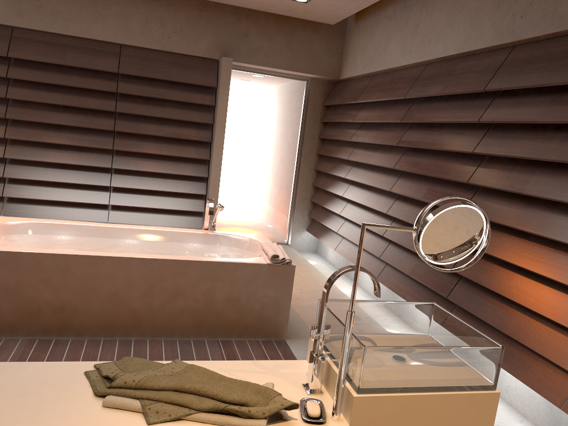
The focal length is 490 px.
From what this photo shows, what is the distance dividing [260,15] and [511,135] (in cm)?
326

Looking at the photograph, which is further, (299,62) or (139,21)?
(299,62)

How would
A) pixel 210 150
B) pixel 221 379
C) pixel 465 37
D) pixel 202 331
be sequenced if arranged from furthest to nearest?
1. pixel 210 150
2. pixel 465 37
3. pixel 202 331
4. pixel 221 379

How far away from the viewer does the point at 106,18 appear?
189 inches

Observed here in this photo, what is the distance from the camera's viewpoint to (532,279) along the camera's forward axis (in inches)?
102

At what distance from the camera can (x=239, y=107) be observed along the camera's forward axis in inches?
219

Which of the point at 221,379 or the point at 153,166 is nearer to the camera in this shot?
the point at 221,379

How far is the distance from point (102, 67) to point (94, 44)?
0.27m

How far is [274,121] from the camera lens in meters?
5.71

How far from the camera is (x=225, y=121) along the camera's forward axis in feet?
16.5

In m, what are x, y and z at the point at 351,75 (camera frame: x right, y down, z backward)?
(0.72, -1.45, -5.19)

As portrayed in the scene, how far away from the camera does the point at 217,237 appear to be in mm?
3752

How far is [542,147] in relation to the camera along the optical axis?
2.55 m

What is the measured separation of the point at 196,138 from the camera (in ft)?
16.9

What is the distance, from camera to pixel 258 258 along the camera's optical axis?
3.14 meters

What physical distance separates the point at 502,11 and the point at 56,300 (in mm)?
3135

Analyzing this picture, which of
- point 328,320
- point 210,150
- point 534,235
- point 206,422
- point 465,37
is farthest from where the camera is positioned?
point 210,150

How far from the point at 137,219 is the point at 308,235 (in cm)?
205

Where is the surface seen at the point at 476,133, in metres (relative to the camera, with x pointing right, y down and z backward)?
(1.22, -0.51, -3.13)

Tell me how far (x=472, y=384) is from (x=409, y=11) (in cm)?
359

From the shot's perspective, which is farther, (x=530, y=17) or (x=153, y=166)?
(x=153, y=166)

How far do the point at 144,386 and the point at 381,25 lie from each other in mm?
4230

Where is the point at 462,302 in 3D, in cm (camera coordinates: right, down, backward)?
(111, 55, -305)
